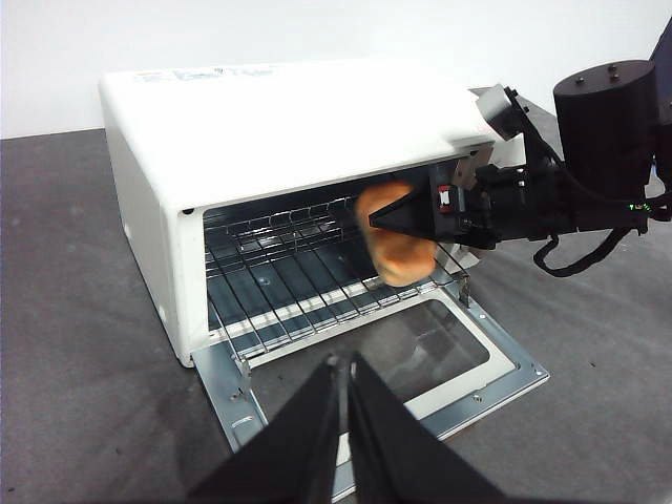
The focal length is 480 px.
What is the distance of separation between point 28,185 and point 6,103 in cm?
12.7

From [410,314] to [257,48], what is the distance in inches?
19.08

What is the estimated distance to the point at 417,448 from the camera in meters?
0.08

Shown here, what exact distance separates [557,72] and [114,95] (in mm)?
1108

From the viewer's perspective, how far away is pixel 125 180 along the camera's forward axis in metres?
0.41

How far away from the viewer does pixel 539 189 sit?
36.7 centimetres

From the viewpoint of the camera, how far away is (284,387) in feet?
1.46

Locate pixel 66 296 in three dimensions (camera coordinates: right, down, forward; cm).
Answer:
(-27.6, 4.4, 47.8)

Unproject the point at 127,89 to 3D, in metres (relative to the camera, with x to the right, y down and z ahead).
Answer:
(-0.179, -0.135, 0.396)

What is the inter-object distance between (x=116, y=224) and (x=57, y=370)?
202 mm

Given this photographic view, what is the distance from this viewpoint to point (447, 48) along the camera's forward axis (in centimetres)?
94.5

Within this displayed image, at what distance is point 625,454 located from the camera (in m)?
0.45

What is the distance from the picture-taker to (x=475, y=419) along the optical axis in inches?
16.15

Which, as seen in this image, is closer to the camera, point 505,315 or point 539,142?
point 539,142

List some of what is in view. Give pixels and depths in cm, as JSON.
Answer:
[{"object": "oven", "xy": [295, 116], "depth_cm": 41.0}, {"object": "open door", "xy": [421, 356], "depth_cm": 49.7}, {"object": "bread", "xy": [396, 250], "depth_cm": 46.1}]

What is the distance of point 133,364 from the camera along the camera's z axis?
1.425 ft

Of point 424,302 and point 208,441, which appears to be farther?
point 424,302

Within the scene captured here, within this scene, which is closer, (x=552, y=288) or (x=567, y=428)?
(x=567, y=428)
